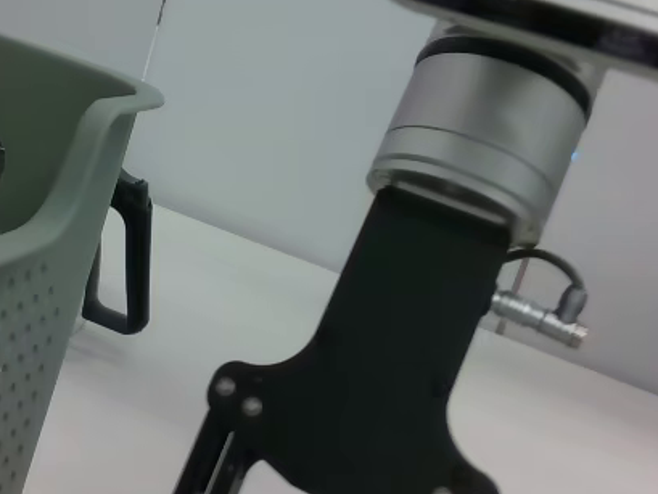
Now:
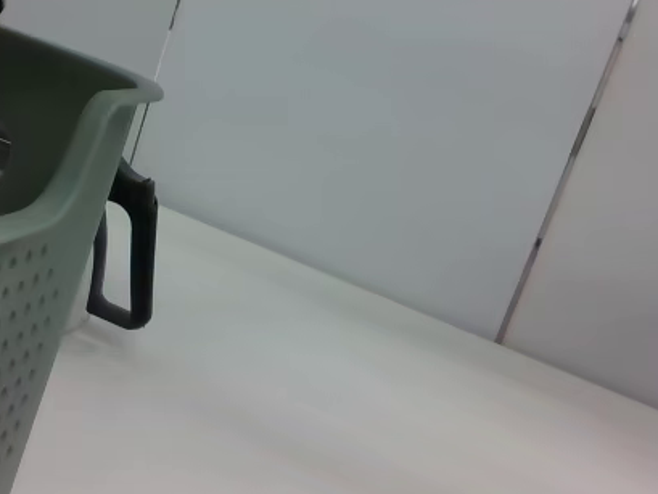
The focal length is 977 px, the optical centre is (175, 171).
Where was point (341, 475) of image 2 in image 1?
hidden
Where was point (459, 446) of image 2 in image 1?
[473, 448]
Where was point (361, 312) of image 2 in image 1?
hidden
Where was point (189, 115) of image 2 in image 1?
[187, 113]
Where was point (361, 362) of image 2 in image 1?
hidden
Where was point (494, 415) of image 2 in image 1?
[507, 415]
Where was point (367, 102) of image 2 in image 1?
[368, 96]
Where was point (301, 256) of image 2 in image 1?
[305, 255]
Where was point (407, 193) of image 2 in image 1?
hidden
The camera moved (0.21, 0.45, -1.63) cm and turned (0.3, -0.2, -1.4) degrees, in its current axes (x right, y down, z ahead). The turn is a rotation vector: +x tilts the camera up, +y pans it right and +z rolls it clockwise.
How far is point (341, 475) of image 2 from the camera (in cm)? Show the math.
In image 1: hidden, so can't triangulate
Estimated depth ≈ 53.7 cm
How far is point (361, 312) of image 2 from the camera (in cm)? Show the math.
In image 1: hidden, so can't triangulate
Estimated depth ≈ 82.3 cm
